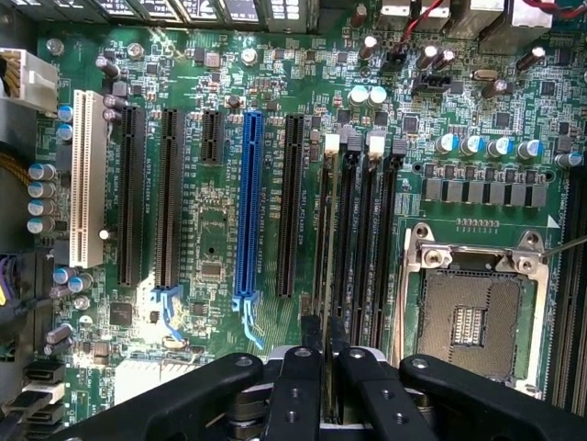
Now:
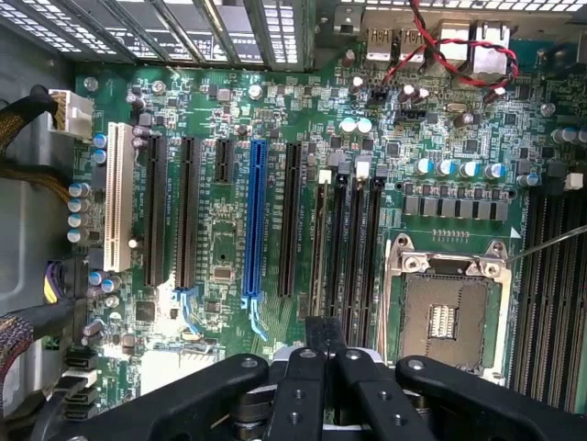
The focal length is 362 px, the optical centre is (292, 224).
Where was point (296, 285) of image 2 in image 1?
[297, 283]
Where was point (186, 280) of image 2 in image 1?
[168, 278]
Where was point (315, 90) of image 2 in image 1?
[319, 55]
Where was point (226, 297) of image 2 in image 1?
[215, 297]
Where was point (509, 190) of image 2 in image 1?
[546, 172]
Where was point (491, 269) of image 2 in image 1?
[525, 264]
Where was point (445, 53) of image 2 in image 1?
[476, 5]
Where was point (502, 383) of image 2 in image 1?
[538, 397]
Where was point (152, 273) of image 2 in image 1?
[128, 269]
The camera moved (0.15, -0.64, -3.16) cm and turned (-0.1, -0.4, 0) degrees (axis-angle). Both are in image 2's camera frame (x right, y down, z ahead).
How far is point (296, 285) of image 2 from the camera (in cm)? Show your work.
Match in image 1: (297, 283)
Lens distortion: small
Corrected for the turn = (297, 283) rotated by (0.1, 0.4, 0) degrees = (300, 282)
Parallax in x = 300 − 296 = 4 px, too small to triangulate
Estimated depth ≈ 21.7 cm
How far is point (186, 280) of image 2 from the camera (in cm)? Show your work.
Match in image 1: (168, 278)
Lens distortion: small
Corrected for the turn = (168, 278) rotated by (0.1, 0.4, 0) degrees = (171, 277)
Parallax in x = 171 − 186 = -15 px
Pixels from centre = 171 − 292 = -121 px
Depth = (focal length × move right − pixels from centre × move ahead) / parallax = (362 × 0.15 − (-121) × (-3.16)) / (-15) = (54.3 − 382.36) / (-15) = -328.06 / (-15) = 21.9 cm
